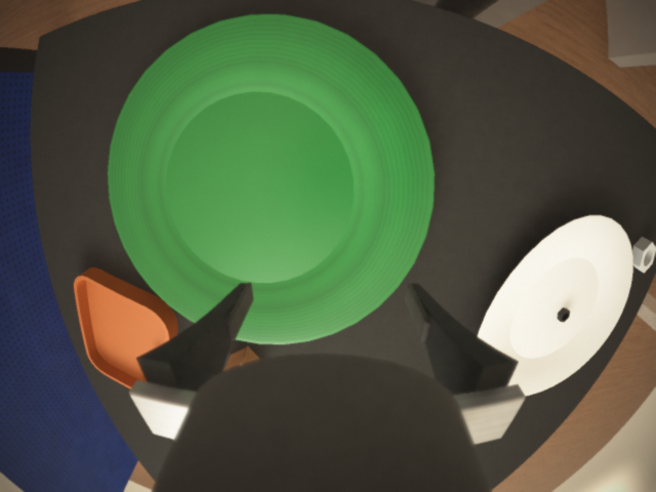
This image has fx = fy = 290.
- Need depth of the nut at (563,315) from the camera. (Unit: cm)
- about 21.3 centimeters
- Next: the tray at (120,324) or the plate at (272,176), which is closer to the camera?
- the plate
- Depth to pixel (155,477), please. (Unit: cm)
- about 42.4 centimeters
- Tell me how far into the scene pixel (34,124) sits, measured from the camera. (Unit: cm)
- about 16.9 centimeters
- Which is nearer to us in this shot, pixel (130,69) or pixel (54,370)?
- pixel (130,69)
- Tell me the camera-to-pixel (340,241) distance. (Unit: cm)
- about 20.0 centimeters
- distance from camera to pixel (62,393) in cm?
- about 42.2 centimeters
